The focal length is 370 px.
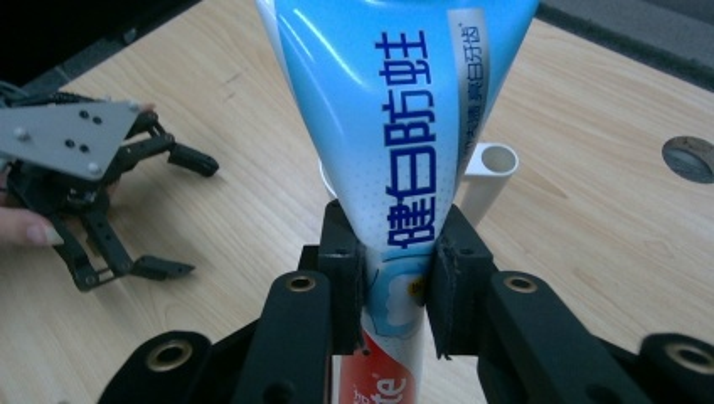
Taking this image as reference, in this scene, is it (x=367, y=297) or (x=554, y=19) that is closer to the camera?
(x=367, y=297)

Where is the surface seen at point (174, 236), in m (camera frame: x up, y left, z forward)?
(-0.030, 0.155, 0.311)

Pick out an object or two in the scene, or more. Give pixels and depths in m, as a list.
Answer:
- tube (404,160): 0.071 m

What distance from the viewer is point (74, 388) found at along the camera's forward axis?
255 millimetres

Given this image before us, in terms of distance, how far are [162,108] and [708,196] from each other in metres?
0.508

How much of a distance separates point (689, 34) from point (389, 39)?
1.687m

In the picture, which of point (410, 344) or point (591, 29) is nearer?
point (410, 344)

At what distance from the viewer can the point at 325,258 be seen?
75mm

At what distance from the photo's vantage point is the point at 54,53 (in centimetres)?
122.9

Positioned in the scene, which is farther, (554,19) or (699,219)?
(554,19)

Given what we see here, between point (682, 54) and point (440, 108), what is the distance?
1597mm

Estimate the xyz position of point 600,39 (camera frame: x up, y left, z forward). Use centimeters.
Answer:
(56.5, -84.9, 126.4)

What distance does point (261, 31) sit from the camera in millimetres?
437

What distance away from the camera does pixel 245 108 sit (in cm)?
37.6

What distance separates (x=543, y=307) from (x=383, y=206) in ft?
0.113

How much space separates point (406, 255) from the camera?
82 mm

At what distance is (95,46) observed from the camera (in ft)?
4.341

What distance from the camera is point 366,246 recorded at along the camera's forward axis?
82 mm
